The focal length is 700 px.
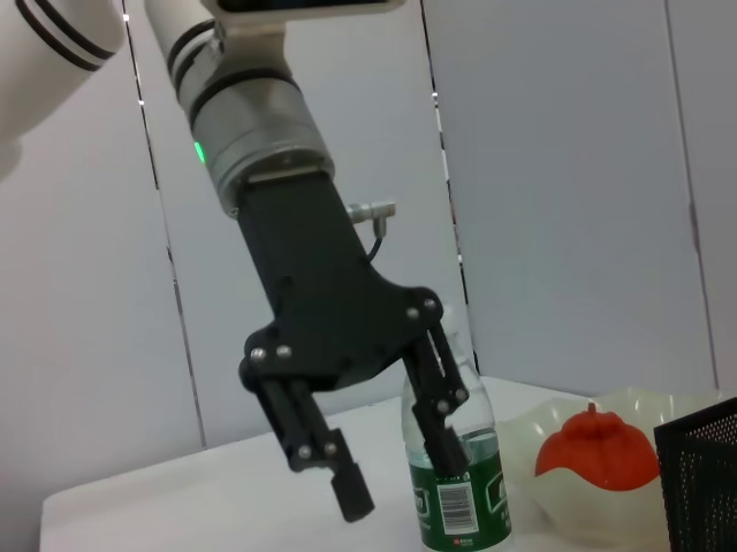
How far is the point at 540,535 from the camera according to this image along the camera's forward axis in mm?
498

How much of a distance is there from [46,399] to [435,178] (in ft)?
1.91

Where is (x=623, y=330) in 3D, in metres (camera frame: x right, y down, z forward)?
(0.268, 0.058, 0.760)

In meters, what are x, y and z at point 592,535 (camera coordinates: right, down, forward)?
(0.144, 0.172, 0.468)

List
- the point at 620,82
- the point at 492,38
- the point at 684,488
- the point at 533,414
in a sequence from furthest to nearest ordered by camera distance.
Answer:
the point at 492,38 > the point at 620,82 > the point at 533,414 > the point at 684,488

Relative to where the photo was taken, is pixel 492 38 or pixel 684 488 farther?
pixel 492 38

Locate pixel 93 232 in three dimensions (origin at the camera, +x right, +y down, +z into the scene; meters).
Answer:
(-0.338, -0.054, 0.842)

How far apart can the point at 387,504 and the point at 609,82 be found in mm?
471

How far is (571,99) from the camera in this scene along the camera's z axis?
30.30 inches

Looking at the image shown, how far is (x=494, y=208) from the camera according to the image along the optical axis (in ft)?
3.05

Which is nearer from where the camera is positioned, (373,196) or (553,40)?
(553,40)

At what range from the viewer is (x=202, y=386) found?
0.90 m

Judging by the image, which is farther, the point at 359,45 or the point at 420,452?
the point at 359,45

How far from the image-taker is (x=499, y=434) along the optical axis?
1.874 feet

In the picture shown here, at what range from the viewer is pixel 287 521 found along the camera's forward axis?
599 mm

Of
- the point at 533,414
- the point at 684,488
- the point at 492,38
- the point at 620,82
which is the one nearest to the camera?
the point at 684,488

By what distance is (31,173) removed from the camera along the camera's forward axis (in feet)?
2.67

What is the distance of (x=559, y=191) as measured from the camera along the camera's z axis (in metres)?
0.81

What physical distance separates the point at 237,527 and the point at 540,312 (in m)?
0.46

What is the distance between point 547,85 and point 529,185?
12.2cm

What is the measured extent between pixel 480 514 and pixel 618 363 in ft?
1.47

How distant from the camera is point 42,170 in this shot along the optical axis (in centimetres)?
81.8

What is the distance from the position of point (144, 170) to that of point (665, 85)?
0.59m
